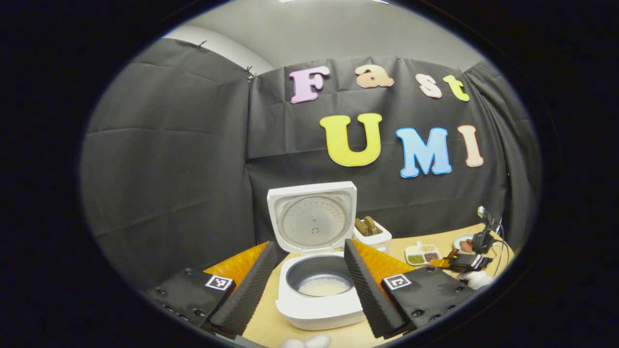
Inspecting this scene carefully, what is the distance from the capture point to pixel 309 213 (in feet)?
1.493

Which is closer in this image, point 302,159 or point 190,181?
point 190,181

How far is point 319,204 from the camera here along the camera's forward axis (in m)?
0.447

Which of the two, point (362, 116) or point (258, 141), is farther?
point (258, 141)

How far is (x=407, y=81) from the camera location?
0.696 metres

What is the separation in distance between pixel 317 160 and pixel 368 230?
529mm

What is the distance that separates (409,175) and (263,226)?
3.411ft

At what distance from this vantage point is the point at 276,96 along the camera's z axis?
96.5 cm

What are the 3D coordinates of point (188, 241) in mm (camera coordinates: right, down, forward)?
(-595, 366, 505)

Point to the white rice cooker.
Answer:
[316, 309]

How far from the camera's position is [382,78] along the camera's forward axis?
2.456 feet

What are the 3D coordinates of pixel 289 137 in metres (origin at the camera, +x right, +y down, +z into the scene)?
(-0.134, -0.272, 0.945)

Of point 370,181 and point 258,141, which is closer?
point 370,181

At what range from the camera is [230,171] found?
0.853 meters

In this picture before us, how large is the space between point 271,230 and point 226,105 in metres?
1.031

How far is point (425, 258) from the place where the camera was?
1.446ft

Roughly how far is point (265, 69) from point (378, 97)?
87.52 inches

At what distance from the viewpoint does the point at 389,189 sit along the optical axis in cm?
81.1
